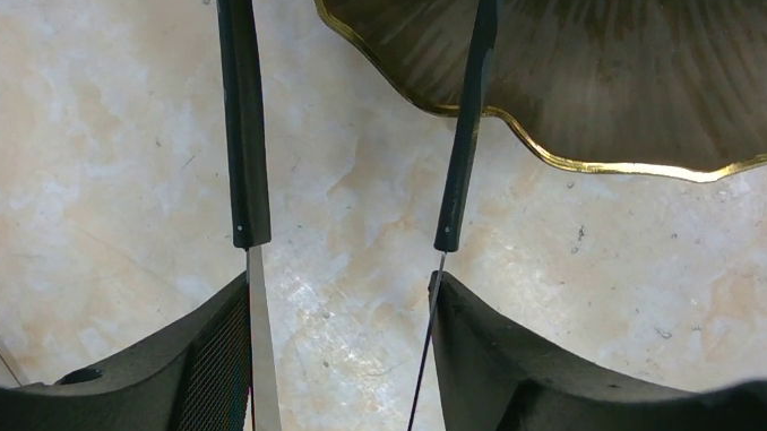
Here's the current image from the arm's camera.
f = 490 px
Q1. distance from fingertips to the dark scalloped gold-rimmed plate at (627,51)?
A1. 12.1 centimetres

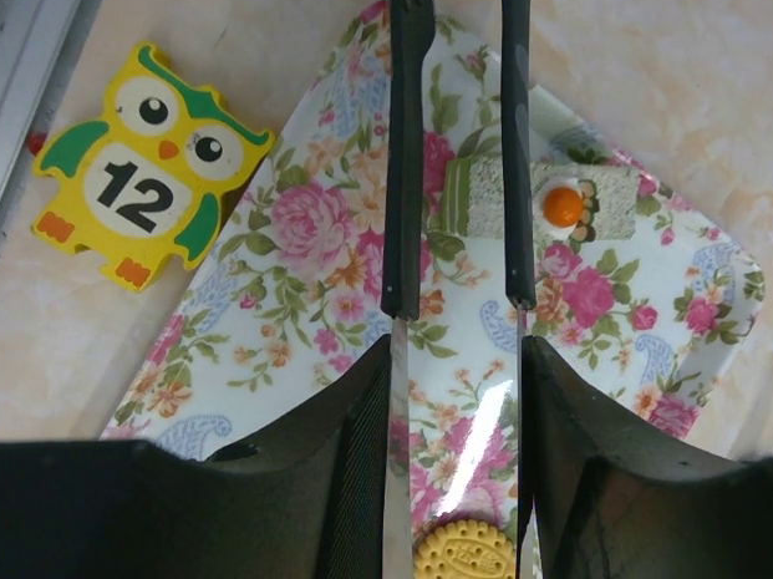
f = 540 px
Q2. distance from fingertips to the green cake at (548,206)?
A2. 5.9 centimetres

